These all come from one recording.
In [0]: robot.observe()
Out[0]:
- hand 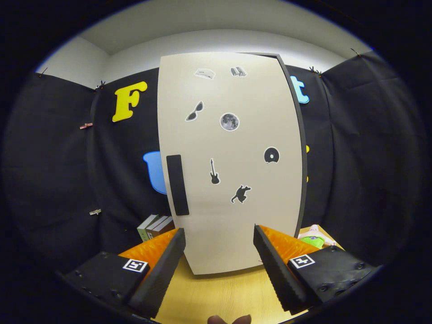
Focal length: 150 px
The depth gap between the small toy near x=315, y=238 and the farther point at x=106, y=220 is 21.3 cm.
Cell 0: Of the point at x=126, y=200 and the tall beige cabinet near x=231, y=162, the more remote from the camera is the point at x=126, y=200.
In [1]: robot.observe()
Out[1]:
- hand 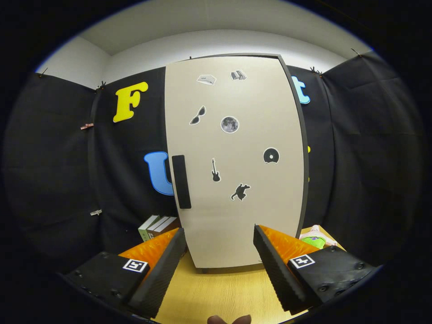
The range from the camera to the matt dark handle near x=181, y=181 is 32.2 cm.
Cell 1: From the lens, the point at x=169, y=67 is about 31.2 cm away.
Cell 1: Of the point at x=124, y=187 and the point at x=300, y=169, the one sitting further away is the point at x=124, y=187.
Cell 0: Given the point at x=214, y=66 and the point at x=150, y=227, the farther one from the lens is the point at x=150, y=227.
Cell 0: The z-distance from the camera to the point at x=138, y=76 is 73.5 cm.
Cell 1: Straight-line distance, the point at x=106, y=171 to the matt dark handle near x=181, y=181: 73.3 cm.
